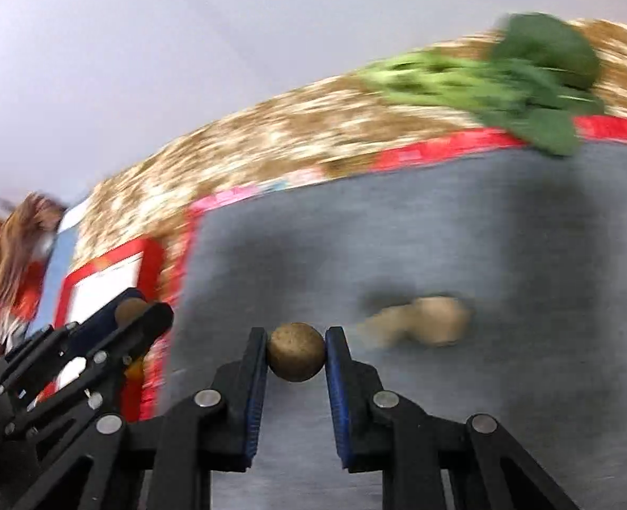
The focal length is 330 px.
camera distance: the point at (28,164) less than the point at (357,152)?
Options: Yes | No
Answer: No
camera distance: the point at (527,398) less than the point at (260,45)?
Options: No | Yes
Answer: Yes
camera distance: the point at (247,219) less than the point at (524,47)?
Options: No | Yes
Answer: No
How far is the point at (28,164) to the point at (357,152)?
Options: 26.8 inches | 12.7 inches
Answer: 26.8 inches
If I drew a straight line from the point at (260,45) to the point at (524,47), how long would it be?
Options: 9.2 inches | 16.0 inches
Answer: 9.2 inches
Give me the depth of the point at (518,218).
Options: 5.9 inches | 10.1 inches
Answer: 5.9 inches
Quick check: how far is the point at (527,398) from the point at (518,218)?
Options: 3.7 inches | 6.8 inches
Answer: 3.7 inches
